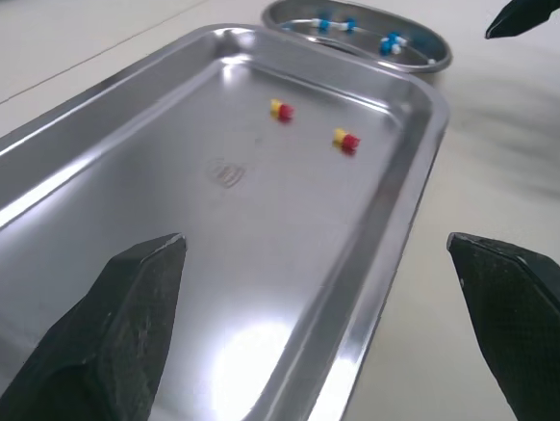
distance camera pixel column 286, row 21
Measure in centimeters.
38 cm

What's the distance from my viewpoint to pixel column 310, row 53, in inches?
12 in

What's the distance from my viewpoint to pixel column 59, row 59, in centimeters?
31 cm

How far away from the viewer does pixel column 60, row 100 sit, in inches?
11 in

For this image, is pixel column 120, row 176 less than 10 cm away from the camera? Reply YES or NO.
NO

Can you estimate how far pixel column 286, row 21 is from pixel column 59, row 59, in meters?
0.21 m

